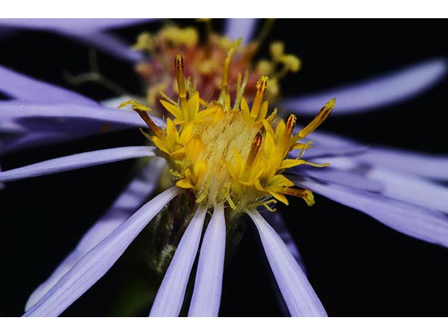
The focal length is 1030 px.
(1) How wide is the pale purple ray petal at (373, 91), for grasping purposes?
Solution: 0.2 cm
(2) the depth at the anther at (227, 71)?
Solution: 5.1 cm
